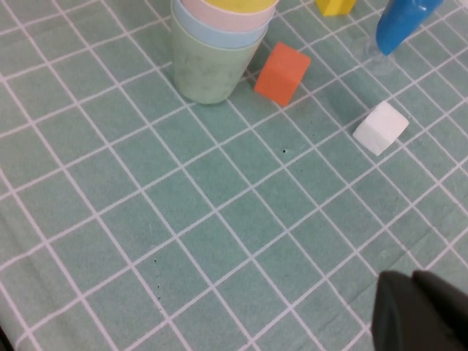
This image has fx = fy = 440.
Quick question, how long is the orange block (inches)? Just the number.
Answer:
2
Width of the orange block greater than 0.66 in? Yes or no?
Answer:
Yes
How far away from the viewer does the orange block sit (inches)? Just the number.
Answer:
16
